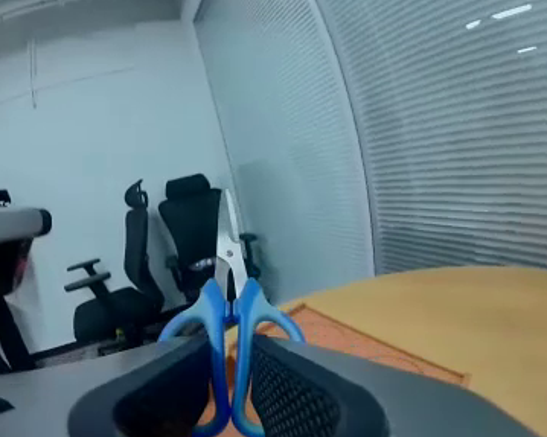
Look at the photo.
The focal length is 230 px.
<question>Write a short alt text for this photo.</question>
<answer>A gripper holds a pair of blue-handled scissors in an office with black chairs and a curved-edged table.</answer>
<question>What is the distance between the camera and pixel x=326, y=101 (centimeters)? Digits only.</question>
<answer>81.7</answer>
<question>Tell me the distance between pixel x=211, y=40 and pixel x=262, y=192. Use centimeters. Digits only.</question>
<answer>114.4</answer>
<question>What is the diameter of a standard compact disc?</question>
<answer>12 centimetres</answer>
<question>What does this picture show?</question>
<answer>It shows a wrist or gripper camera's view of scissors held between two dark fingers, with a yellowish table, office chairs and blinds behind.</answer>
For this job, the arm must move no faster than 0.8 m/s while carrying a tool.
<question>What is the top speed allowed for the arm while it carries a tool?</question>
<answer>The arm may move at up to 0.8 m/s.</answer>
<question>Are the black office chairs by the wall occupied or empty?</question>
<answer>Empty</answer>
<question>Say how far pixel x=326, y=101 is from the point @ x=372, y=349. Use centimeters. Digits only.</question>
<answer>82.1</answer>
